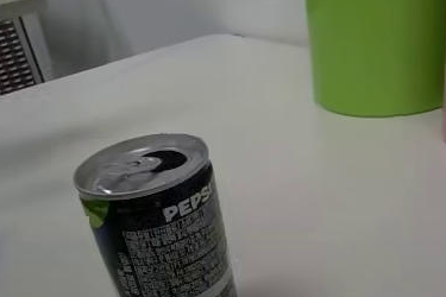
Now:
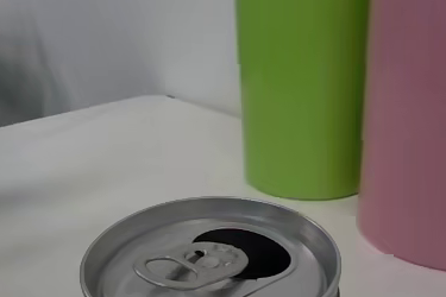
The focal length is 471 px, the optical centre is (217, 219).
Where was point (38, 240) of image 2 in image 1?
hidden
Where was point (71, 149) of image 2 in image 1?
[133, 89]
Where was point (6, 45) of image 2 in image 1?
[70, 6]
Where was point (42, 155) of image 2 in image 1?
[104, 97]
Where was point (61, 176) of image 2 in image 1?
[123, 114]
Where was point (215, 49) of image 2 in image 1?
out of view
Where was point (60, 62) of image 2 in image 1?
[121, 14]
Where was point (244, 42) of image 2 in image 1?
out of view
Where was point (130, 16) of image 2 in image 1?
out of view
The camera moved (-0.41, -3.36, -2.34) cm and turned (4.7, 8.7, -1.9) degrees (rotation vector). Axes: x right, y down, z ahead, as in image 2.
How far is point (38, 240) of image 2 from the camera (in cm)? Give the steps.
Match in image 1: hidden, so can't triangulate
Estimated depth ~ 44.4 cm
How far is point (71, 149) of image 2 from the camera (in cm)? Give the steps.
Match in image 1: (133, 89)
Lens distortion: small
Corrected for the turn = (133, 89) rotated by (-4.7, -8.7, 1.9) degrees = (63, 122)
Shift in y = 122 - 149 = -27 px
Pixels from centre = 122 - 219 = -97 px
Depth = (focal length * move down - pixels from centre * move ahead) / shift = (471 * (-3.36) - (-97) * (-2.34)) / (-27) = (-1582.56 - 226.98) / (-27) = -1809.54 / (-27) = 67.0 cm
